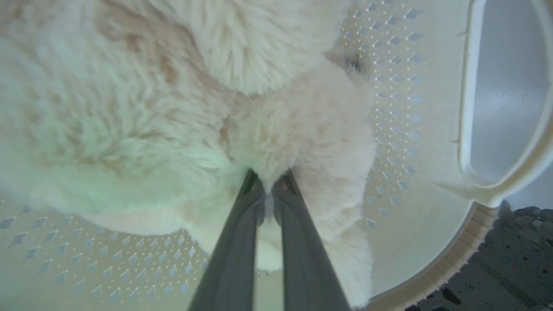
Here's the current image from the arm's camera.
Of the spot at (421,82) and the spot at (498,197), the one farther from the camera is the spot at (421,82).
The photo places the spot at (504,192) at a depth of ten centimetres.
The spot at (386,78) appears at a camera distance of sixteen centimetres.
